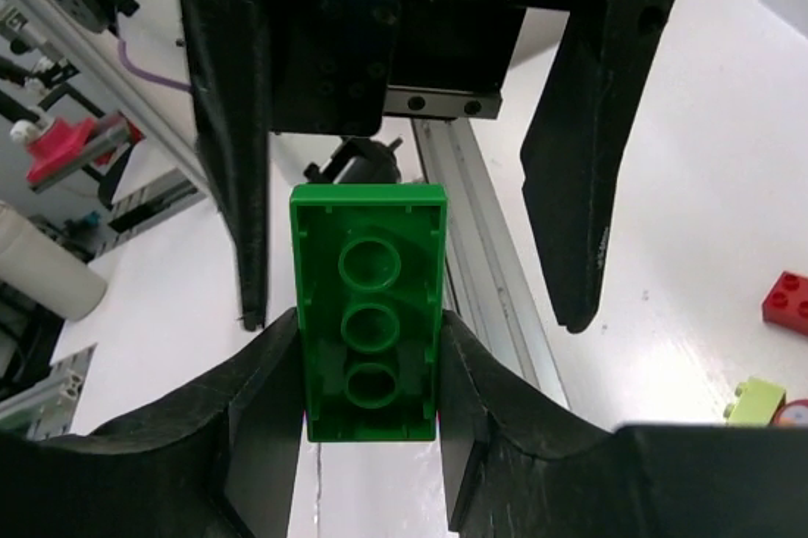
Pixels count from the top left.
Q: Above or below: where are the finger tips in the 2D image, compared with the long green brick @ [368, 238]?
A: Below.
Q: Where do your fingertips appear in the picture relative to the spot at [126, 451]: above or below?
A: Above.
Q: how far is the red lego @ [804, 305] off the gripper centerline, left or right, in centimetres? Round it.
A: 27 centimetres to the right.
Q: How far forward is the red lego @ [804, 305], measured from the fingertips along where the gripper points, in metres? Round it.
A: 0.13 metres.
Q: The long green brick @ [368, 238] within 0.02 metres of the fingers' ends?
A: Nope.
